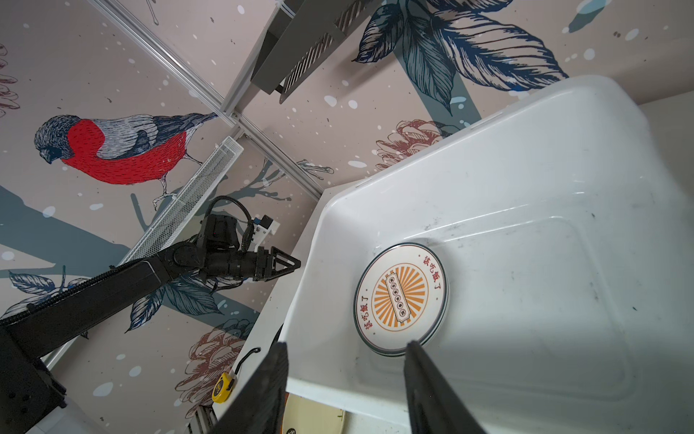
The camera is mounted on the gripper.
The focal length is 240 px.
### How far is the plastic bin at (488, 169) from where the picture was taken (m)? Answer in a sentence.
In camera coordinates, the plastic bin at (488, 169) has a depth of 0.345 metres.

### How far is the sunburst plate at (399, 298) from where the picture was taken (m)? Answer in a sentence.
In camera coordinates, the sunburst plate at (399, 298) has a depth of 0.408 metres.

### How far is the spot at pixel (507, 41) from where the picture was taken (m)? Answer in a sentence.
In camera coordinates, the spot at pixel (507, 41) has a depth of 0.368 metres.

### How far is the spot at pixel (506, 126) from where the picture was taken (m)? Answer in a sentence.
In camera coordinates, the spot at pixel (506, 126) has a depth of 0.300 metres.

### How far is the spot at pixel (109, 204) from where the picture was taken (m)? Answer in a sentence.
In camera coordinates, the spot at pixel (109, 204) has a depth of 0.615 metres.

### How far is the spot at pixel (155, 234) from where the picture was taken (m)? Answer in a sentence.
In camera coordinates, the spot at pixel (155, 234) has a depth of 0.634 metres.

